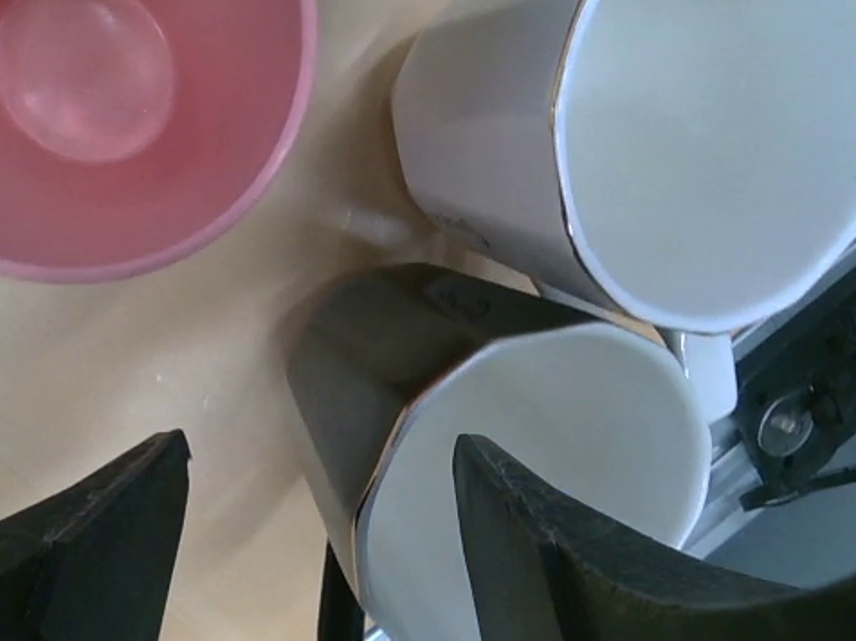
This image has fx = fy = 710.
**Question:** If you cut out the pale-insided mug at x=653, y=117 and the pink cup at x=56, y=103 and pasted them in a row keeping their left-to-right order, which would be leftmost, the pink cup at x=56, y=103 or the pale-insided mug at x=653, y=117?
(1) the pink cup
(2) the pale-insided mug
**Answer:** (1)

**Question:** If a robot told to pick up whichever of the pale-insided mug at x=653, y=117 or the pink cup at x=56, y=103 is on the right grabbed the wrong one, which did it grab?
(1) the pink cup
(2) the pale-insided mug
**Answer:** (1)

